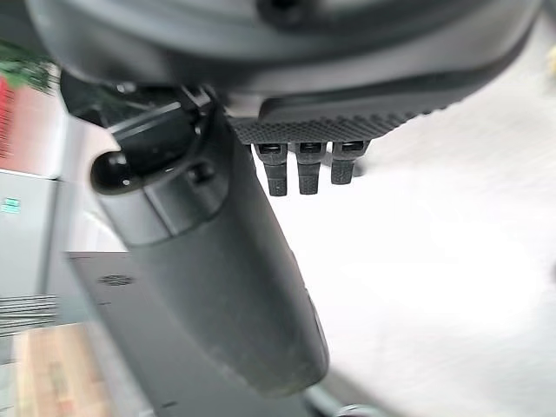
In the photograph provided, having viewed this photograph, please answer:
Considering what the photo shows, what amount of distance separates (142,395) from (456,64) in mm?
607

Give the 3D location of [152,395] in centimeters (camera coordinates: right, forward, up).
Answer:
(-22.3, 46.5, -32.6)

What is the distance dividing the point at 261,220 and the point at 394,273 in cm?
54.0

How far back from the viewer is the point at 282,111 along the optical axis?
65mm

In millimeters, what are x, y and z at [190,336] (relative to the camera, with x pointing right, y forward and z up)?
(-22, 65, -31)

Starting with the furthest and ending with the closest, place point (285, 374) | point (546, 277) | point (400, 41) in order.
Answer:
point (546, 277) > point (285, 374) > point (400, 41)

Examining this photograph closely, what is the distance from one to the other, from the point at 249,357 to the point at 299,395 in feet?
1.907

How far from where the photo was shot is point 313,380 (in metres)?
0.076

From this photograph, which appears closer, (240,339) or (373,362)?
(240,339)

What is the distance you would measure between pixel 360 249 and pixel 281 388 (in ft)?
1.783

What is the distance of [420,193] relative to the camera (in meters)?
0.509

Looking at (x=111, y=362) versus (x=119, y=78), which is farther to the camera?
(x=111, y=362)

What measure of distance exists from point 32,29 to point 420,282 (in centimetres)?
63.2

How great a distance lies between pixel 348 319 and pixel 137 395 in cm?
43.6

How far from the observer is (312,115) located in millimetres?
66

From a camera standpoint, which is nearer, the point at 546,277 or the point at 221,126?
the point at 221,126

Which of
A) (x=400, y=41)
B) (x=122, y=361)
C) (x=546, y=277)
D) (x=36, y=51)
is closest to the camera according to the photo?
(x=400, y=41)

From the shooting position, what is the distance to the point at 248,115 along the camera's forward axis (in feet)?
0.221

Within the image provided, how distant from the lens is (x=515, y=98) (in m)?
0.422

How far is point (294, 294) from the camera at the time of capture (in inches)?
2.72

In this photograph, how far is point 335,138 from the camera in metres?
0.100

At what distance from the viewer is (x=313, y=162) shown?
155mm

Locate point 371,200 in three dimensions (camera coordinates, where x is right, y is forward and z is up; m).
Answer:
(0.210, 0.577, 0.032)
